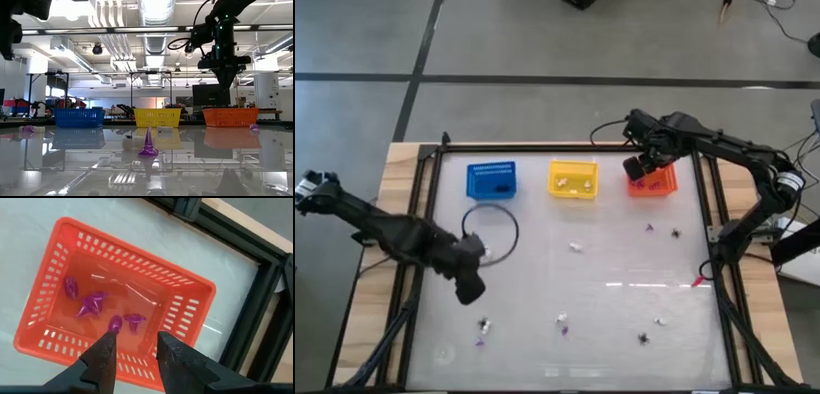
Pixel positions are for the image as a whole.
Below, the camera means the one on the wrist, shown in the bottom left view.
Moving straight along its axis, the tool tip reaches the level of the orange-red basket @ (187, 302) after 4.4 in.
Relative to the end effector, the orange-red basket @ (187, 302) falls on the right.
